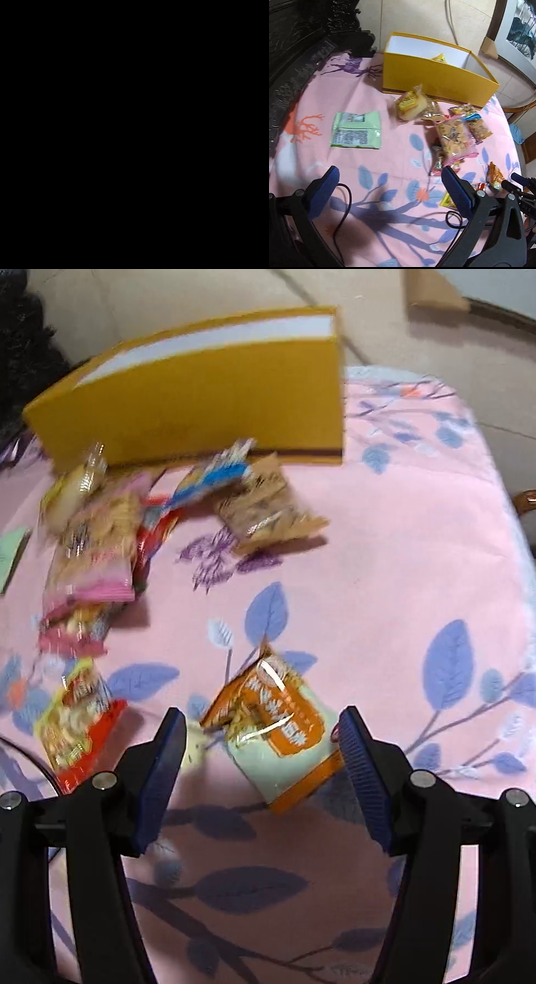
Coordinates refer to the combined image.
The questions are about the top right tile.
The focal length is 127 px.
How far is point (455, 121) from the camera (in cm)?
23.5
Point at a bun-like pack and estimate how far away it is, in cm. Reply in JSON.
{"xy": [410, 107], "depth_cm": 26.1}
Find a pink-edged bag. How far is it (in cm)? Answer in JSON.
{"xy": [453, 139], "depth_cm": 21.9}
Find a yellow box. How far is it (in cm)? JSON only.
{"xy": [433, 80], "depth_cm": 27.7}
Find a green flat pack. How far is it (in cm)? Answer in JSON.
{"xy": [356, 129], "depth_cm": 25.3}
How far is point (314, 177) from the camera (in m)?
0.194
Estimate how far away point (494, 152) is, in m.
0.260
